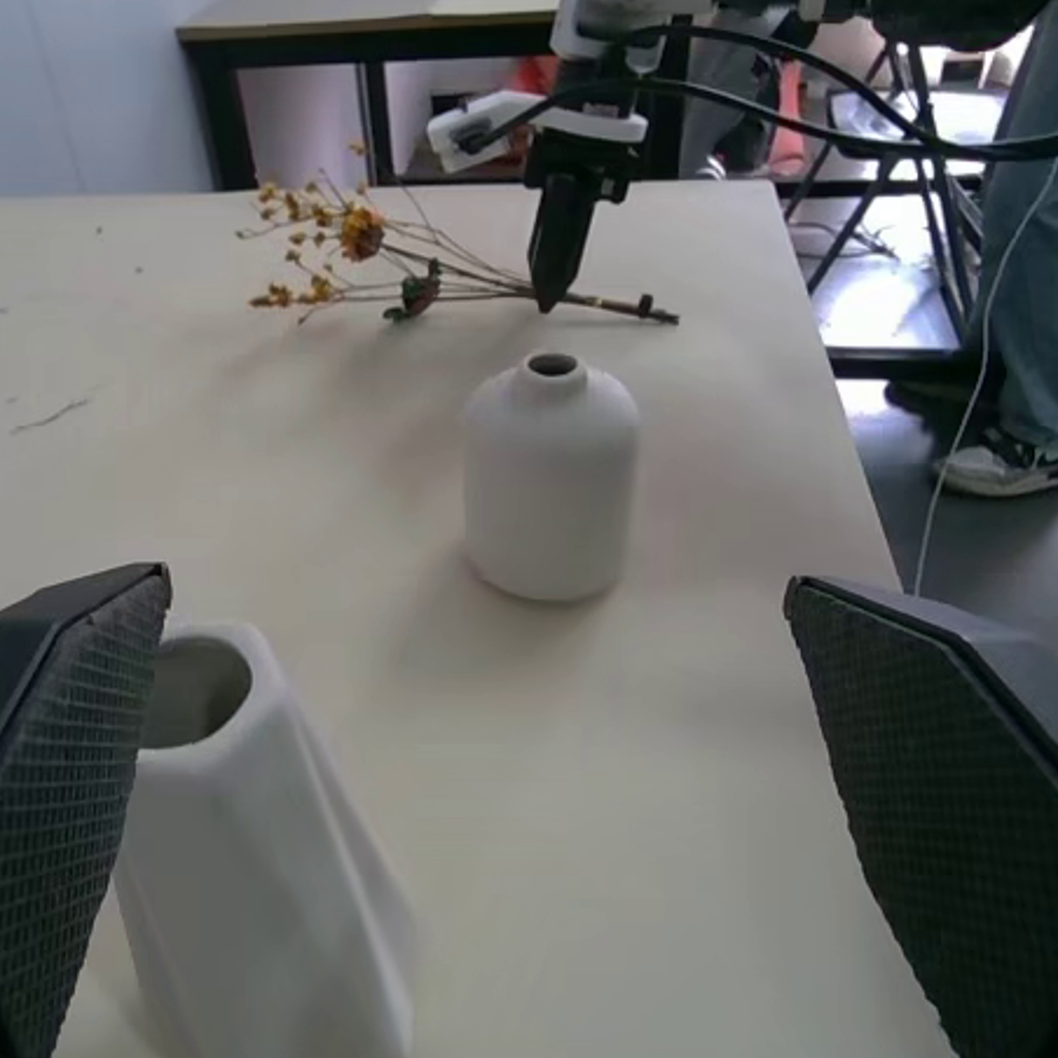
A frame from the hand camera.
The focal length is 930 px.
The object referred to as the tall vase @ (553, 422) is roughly 0.096 m long.
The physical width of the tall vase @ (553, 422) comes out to 0.063 m.
